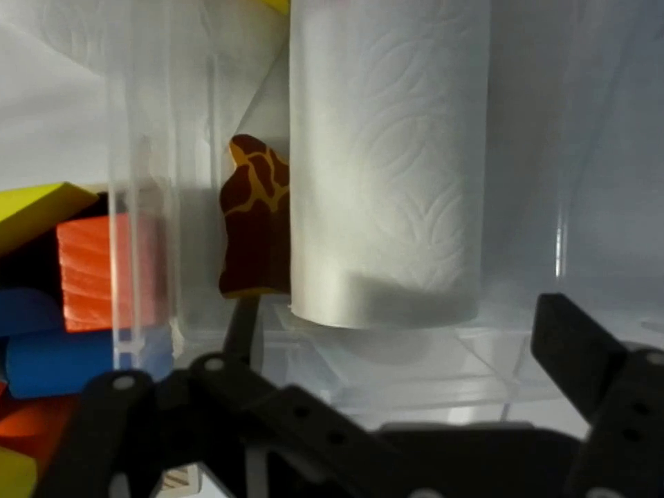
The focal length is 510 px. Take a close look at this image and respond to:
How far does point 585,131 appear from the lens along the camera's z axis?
0.990 feet

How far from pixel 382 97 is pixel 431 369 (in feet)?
0.514

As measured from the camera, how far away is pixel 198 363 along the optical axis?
0.115 m

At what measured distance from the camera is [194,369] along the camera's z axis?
113 mm

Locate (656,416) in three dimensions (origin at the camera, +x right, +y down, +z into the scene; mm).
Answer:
(58, 30, 95)

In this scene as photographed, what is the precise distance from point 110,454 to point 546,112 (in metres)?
0.286

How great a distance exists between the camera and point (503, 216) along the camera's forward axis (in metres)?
0.293

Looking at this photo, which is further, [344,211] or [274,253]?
[274,253]

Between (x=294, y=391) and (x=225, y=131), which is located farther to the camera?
(x=225, y=131)

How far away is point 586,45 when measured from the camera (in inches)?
11.77

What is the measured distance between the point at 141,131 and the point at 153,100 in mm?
16

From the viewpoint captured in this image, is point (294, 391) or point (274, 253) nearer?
point (294, 391)

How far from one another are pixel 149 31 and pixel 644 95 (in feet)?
0.924

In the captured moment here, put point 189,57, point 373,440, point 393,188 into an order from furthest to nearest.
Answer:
point 189,57 → point 393,188 → point 373,440

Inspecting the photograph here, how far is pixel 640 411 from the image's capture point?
96 mm

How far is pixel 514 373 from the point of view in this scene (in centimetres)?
29.7

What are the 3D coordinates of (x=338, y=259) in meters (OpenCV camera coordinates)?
(0.002, 0.004, 0.189)

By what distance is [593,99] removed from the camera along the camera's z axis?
0.302 metres

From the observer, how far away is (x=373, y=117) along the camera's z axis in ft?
0.605

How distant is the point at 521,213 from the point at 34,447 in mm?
265

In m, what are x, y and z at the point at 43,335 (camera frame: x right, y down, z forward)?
(-0.109, 0.032, 0.186)

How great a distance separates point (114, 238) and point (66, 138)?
0.340 feet

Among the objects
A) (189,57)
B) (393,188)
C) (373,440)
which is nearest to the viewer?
(373,440)
